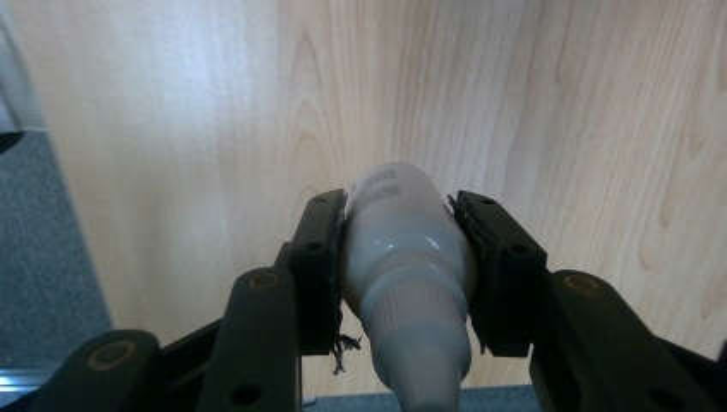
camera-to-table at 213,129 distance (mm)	186
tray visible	Nope
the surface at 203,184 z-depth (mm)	198
